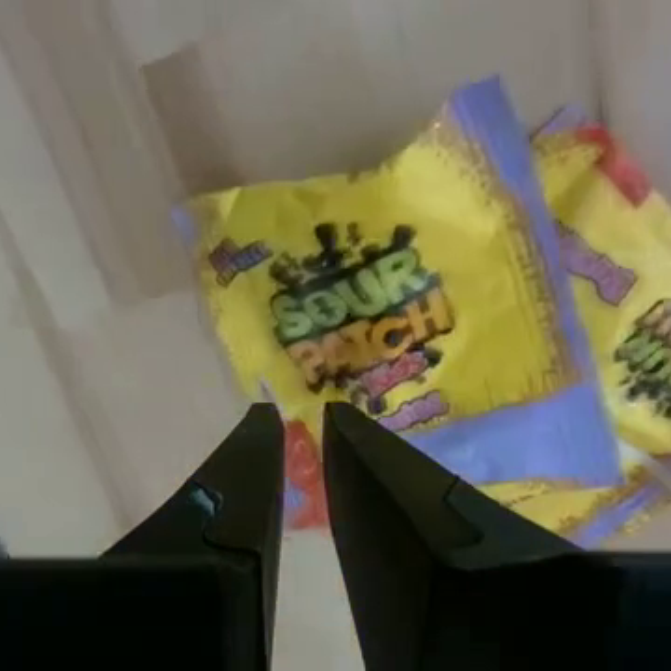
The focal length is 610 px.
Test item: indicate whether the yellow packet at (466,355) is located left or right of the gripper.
right
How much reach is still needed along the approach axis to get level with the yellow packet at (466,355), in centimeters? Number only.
1.6
